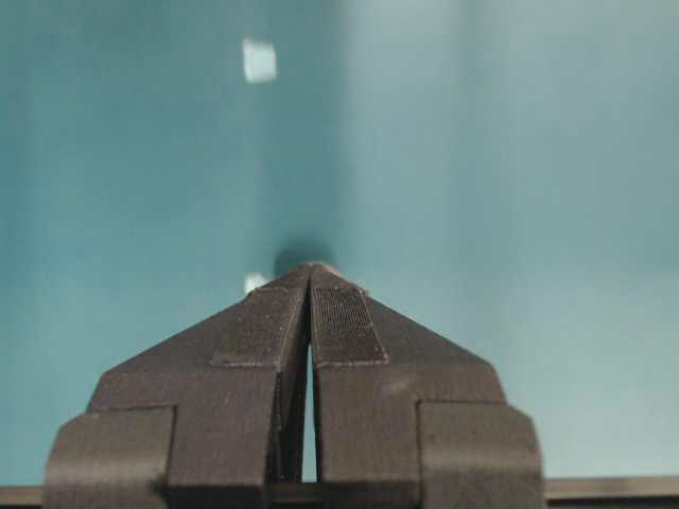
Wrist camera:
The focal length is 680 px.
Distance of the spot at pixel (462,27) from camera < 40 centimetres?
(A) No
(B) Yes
(B) Yes
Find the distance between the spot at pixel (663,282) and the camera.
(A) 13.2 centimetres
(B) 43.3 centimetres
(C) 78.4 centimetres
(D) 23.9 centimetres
(D) 23.9 centimetres
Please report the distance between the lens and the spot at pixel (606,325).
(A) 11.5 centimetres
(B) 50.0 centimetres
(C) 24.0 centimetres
(C) 24.0 centimetres
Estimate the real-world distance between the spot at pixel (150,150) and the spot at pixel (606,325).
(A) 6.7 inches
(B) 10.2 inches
(A) 6.7 inches
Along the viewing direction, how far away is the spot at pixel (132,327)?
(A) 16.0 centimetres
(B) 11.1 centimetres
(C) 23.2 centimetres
(C) 23.2 centimetres
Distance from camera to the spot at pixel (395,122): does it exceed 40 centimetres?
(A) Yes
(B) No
(B) No
